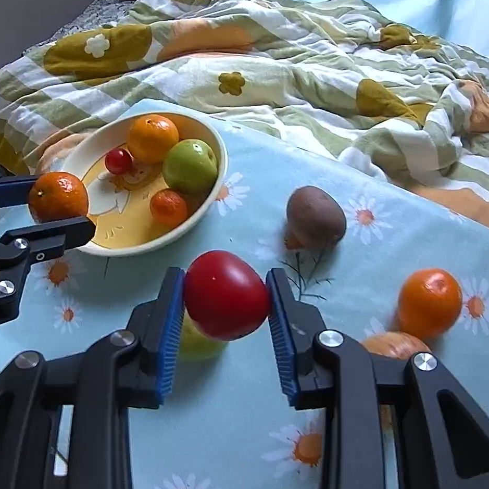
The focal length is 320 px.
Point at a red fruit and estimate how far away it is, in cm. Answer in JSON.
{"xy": [226, 297], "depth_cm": 10.3}
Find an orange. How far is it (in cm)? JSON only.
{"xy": [428, 311], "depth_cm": 19.1}
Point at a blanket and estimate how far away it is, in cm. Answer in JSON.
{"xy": [428, 116], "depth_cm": 55.0}
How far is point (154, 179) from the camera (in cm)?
34.8
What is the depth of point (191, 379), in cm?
22.1
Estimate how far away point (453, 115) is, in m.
0.552
